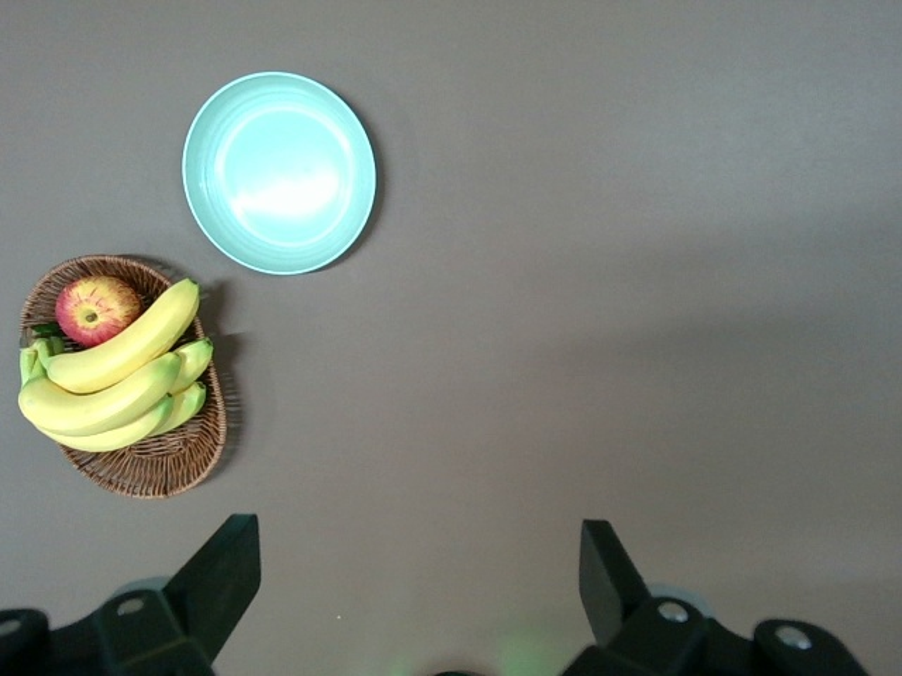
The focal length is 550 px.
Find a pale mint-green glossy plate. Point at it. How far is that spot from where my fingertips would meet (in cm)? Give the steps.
Where the fingertips would meet: at (421, 550), depth ≈ 16.4 cm
Pale mint-green glossy plate: at (276, 161), depth ≈ 56.7 cm
Ahead = object depth - fingertip depth = 56.7 - 16.4 = 40.3 cm
Right of the fingertips ≈ -17.6 cm
Down from the fingertips ≈ -25.3 cm
Straight-line distance = √(ahead² + right² + down²) = √(40.3² + (-17.6)² + (-25.3)²) = 50.7 cm
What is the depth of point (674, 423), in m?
0.62
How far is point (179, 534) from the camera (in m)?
0.67
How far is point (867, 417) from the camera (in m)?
0.61
